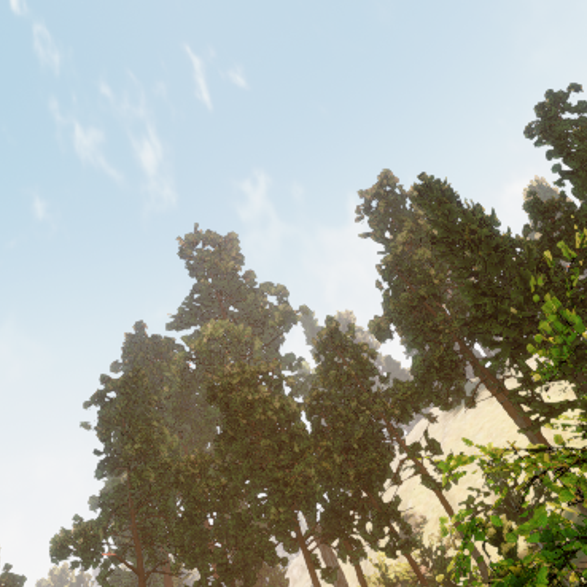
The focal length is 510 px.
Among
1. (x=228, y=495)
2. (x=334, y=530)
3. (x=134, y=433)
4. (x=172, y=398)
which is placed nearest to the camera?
(x=334, y=530)

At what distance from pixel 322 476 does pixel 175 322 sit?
127 ft

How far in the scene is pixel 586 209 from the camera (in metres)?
39.1

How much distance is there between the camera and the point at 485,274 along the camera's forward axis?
142ft

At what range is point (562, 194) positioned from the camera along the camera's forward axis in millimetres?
41002

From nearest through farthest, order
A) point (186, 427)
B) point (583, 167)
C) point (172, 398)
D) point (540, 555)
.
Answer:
point (540, 555)
point (583, 167)
point (172, 398)
point (186, 427)

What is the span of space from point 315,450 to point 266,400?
630cm

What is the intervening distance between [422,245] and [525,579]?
50.9 meters

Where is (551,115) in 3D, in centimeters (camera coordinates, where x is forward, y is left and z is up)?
(4042, -2198, 1518)

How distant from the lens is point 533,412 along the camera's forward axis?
40119 mm

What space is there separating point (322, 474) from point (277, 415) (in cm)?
619

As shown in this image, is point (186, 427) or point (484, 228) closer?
point (484, 228)

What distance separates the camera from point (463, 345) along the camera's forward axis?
4610 cm

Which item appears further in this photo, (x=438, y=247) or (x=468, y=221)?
(x=438, y=247)

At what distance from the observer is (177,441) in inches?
2245

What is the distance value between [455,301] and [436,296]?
11.6 feet

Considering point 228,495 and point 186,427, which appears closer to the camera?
point 228,495

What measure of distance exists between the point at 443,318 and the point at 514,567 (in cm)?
3695

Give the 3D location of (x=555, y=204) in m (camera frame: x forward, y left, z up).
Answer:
(41.63, -22.70, 7.71)

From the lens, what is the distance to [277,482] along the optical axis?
4273 centimetres

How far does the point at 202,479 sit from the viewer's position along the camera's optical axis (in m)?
48.3

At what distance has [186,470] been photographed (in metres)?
47.7

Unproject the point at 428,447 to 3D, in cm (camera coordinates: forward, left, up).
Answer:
(4494, -1192, -1326)
